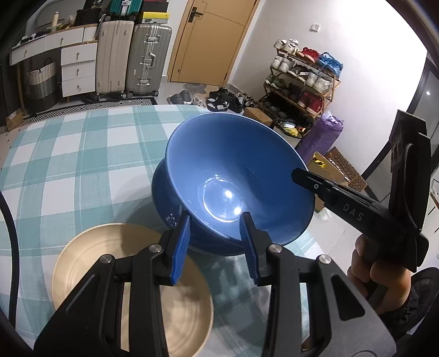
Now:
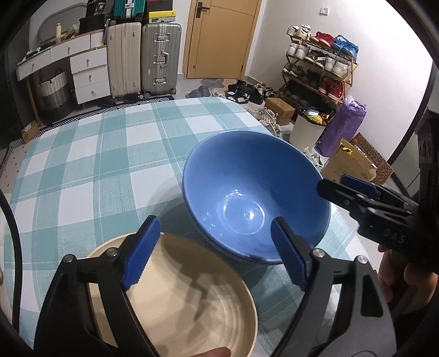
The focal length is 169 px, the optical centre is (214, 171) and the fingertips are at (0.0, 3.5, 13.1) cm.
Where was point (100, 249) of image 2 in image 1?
[78, 238]
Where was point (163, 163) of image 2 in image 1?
[138, 164]
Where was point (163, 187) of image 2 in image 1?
[137, 187]
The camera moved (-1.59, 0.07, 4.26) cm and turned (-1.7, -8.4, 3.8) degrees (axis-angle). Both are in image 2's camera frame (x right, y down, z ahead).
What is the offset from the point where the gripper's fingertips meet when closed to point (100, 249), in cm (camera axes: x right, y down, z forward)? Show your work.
Match in image 1: (78, 238)
Lens distortion: too large to triangulate
Estimated depth ≈ 17.4 cm
Right of the camera ≈ -15.8 cm
Down from the camera ≈ 10.7 cm
Offset = (right, down, depth) - fingertips = (-15.8, 10.7, 17.4) - (0.0, 3.5, 13.1) = (-15.8, 7.2, 4.3) cm
Between the fingers? no
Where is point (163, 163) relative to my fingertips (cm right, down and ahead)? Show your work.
Match in image 1: (138, 164)
Lens distortion: small
Without the rotation = (138, 164) rotated by (1.7, 8.4, -3.8) degrees = (166, 163)
Parallax in x = 166 - 163 = 3 px, too small to triangulate
Estimated depth ≈ 36.1 cm
Right of the camera ≈ -11.4 cm
Down from the camera ≈ -1.8 cm
Offset = (right, down, depth) - fingertips = (-11.4, -1.8, 36.1) - (0.0, 3.5, 13.1) = (-11.4, -5.3, 23.0) cm
Between the fingers? no
